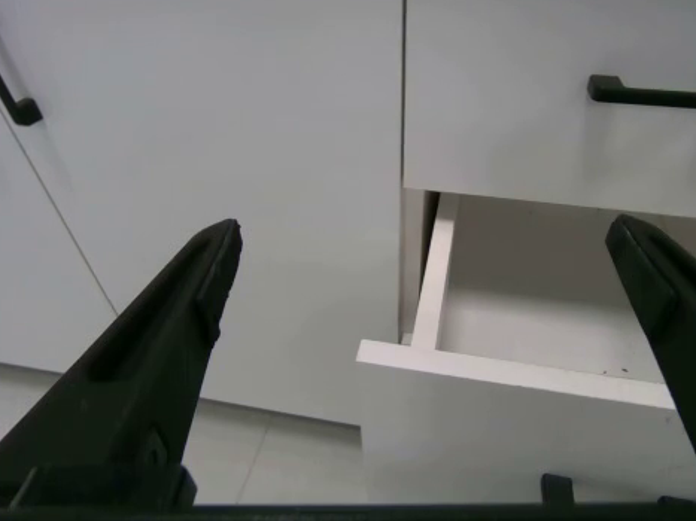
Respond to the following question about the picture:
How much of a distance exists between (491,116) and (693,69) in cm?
13.6

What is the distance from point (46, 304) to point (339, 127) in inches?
19.57

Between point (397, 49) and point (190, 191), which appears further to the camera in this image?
point (190, 191)

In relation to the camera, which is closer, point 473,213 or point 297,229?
point 297,229

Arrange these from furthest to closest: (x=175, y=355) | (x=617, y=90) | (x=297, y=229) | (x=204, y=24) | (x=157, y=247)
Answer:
(x=157, y=247)
(x=297, y=229)
(x=204, y=24)
(x=617, y=90)
(x=175, y=355)

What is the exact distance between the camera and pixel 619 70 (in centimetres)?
31.6

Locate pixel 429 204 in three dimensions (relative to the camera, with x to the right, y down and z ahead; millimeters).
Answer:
(76, -52, 448)

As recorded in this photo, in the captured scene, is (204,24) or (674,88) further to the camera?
(204,24)

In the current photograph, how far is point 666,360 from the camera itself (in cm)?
9.9

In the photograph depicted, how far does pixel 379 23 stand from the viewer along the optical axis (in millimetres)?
335

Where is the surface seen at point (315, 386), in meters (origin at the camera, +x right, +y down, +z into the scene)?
(-0.042, 0.165, 0.643)

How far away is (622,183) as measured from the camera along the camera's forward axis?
367mm

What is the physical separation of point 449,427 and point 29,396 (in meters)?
0.833

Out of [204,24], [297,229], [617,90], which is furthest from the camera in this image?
[297,229]

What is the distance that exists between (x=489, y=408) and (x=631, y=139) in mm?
224

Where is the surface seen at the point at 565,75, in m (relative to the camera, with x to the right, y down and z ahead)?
(0.151, -0.129, 0.326)

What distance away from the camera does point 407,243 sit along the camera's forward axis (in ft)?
1.503

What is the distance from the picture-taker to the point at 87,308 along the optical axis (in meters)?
0.652

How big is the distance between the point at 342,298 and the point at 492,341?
0.166m

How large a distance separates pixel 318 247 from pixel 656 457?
32.7cm

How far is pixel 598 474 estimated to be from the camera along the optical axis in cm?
32.2

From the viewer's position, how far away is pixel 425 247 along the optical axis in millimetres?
473

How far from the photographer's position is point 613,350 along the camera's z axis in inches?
18.92
